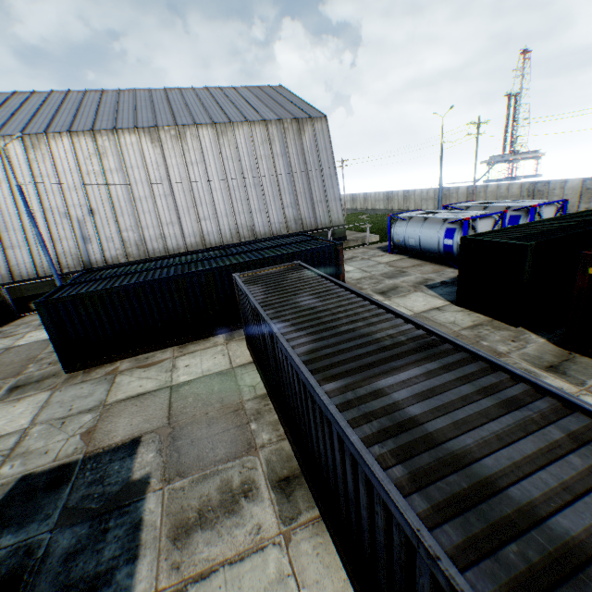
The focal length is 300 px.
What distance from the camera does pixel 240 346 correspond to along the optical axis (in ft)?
38.8

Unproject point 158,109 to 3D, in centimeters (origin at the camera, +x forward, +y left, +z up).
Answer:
(2591, 1202, 1631)

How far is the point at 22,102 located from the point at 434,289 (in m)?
36.3

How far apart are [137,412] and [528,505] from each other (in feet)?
30.5

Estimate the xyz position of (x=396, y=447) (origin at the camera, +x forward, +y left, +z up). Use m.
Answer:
(3.12, -1.06, -1.59)

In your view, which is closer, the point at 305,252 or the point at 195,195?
the point at 305,252

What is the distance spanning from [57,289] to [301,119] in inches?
910

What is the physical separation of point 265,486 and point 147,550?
2.22 metres

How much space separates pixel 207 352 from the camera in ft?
38.3

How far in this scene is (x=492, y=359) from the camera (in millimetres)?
4141

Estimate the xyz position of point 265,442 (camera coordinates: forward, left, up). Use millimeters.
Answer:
(7094, 720, -3514)

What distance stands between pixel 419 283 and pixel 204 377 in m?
12.0

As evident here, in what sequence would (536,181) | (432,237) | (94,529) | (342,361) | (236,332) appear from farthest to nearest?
(536,181), (432,237), (236,332), (94,529), (342,361)

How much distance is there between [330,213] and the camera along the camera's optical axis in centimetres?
2744

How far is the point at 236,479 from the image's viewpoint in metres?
6.26

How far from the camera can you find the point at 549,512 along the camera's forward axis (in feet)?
7.82

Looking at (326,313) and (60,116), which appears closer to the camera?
(326,313)

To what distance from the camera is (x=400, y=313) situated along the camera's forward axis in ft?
19.4

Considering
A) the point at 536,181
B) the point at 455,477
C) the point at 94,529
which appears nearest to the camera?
the point at 455,477

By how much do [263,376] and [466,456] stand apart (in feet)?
22.8

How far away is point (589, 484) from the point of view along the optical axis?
2.55 meters

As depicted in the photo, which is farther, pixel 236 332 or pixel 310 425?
pixel 236 332

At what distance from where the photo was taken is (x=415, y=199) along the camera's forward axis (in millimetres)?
42094
